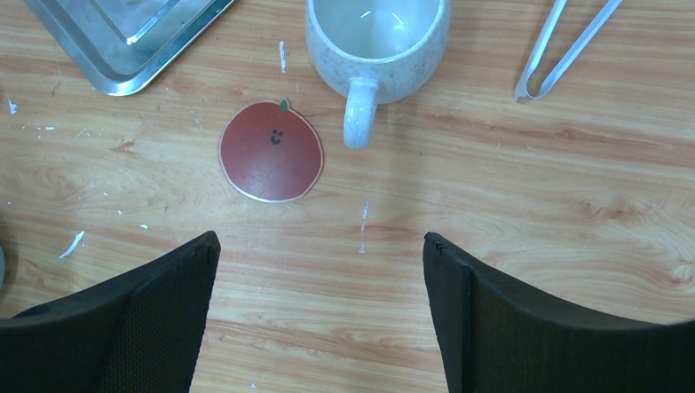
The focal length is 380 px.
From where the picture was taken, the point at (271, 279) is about 12 inches away.
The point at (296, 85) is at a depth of 12 inches.
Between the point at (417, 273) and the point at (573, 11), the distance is 9 inches.
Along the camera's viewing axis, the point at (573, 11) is 11 inches out.
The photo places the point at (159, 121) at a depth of 13 inches.
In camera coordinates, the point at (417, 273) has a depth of 12 inches.
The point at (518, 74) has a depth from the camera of 12 inches.
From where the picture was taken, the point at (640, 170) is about 11 inches away.
